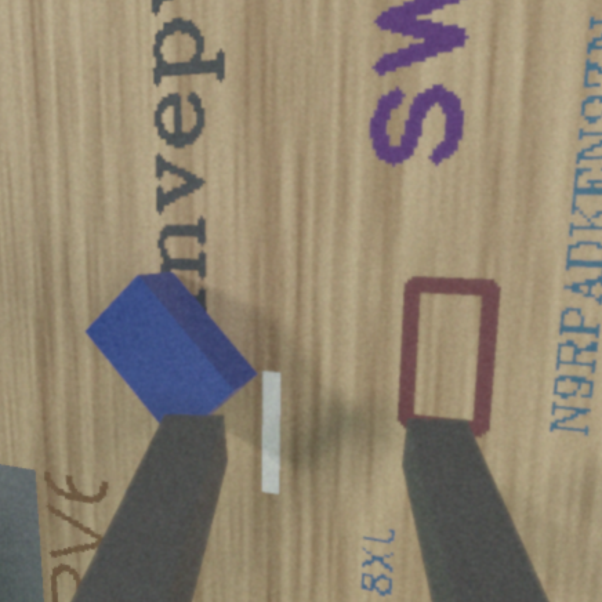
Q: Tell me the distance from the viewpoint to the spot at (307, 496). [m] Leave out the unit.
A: 0.115
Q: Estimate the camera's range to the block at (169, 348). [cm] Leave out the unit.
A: 10.4
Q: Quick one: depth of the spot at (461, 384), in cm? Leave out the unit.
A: 10.1
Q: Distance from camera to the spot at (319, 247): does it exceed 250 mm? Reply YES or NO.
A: NO
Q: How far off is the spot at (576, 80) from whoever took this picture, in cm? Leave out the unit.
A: 8.9
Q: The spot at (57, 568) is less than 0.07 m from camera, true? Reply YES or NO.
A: NO
